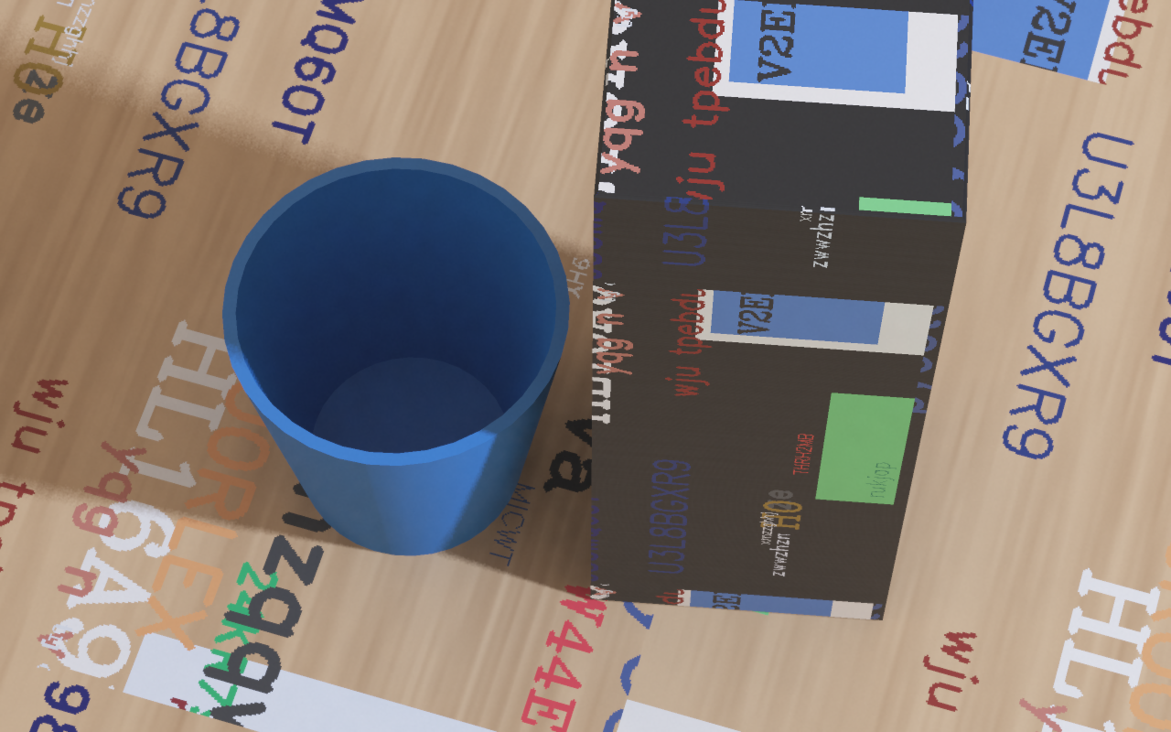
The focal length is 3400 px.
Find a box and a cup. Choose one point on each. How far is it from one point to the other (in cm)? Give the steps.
Box: at (770, 293), depth: about 66.1 cm
Cup: at (399, 345), depth: about 82.7 cm
Offset across the image: about 8.2 cm
Depth offset = 82.7 - 66.1 = 16.6 cm
Straight-line distance = sqrt(offset across the image^2 + depth offset^2) = sqrt(8.2^2 + 16.6^2) = 18.5 cm
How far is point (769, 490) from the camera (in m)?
0.74
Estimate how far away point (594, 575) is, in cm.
79.4
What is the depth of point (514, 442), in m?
0.76
